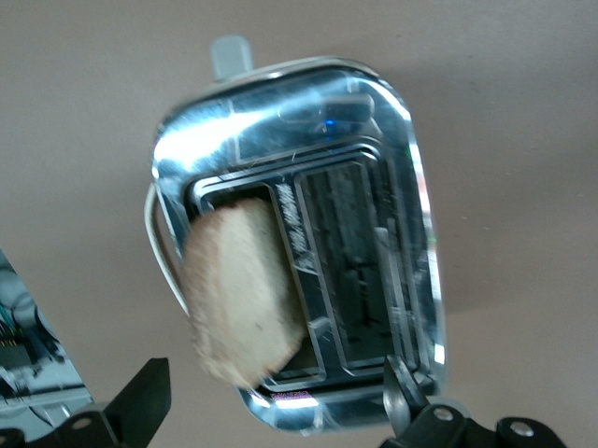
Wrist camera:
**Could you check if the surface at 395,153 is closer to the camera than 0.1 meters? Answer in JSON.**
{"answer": false}

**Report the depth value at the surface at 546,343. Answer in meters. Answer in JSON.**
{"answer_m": 0.431}

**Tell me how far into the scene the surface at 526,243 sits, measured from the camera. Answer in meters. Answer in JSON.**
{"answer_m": 0.389}

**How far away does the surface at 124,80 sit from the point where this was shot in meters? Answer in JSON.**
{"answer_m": 0.363}

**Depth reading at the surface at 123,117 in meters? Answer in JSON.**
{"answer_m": 0.376}

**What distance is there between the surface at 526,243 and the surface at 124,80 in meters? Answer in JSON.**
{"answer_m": 0.454}

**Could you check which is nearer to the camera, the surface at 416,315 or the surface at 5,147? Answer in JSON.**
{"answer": "surface at 416,315"}

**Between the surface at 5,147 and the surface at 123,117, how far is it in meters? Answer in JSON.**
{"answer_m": 0.147}

